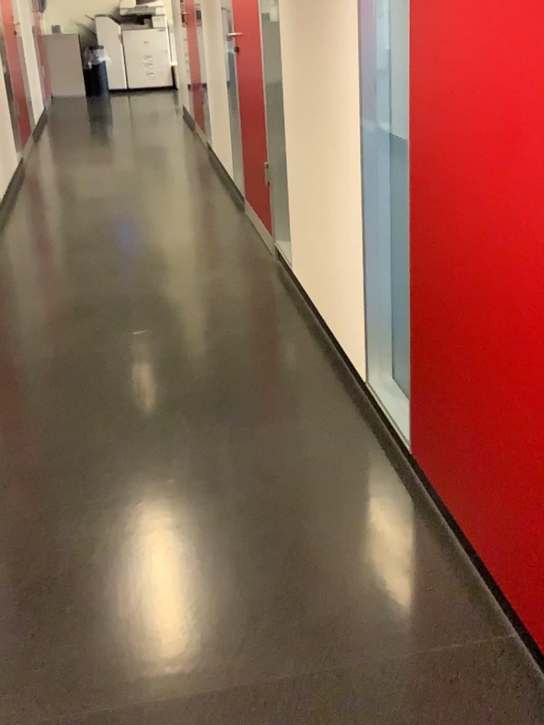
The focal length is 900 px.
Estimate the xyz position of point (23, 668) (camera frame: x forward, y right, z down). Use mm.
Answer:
(2007, -532, 654)

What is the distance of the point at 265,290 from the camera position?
418cm

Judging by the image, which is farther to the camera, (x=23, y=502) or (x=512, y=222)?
(x=23, y=502)

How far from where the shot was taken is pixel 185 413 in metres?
3.07

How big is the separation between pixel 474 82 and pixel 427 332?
0.71 metres

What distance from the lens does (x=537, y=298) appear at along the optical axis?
5.37 feet

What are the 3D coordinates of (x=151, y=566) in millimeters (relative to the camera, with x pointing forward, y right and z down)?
(2306, -301, 506)

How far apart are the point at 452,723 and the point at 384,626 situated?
0.30m

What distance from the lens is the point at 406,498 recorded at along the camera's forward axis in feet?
8.22

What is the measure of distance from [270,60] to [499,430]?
2.75 metres

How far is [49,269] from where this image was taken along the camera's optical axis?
182 inches

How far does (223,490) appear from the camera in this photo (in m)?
2.61

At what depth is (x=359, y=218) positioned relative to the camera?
2769 millimetres

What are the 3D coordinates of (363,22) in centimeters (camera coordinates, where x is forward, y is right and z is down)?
(252, 26, -97)

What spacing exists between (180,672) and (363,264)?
1.37m

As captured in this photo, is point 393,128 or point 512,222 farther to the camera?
point 393,128

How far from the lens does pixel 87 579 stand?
2.27 m

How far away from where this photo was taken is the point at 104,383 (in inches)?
131

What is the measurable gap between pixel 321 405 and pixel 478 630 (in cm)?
115

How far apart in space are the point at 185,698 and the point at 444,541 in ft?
2.55
